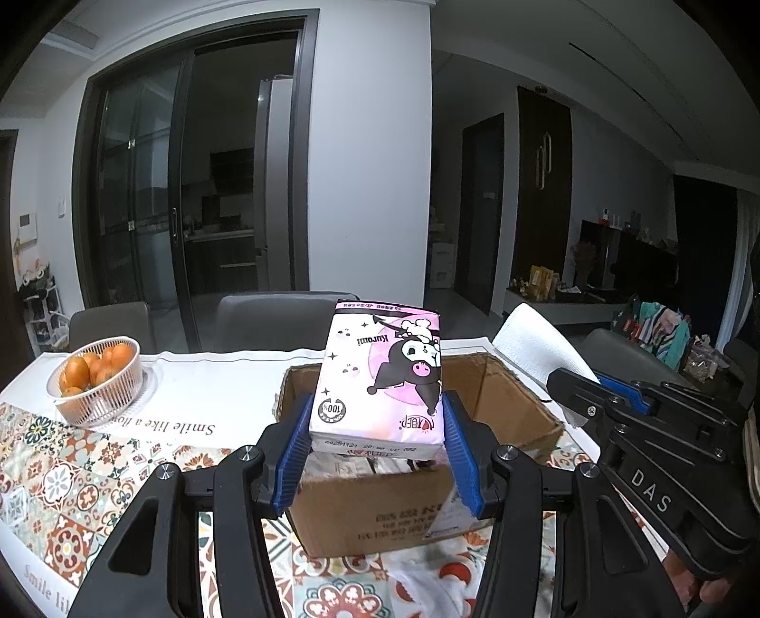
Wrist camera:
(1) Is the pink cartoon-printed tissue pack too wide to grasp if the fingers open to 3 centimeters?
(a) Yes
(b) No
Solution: (a)
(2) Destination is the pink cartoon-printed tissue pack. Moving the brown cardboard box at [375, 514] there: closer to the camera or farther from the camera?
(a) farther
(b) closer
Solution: (b)
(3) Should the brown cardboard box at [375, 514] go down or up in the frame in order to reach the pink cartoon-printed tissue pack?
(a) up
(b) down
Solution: (a)
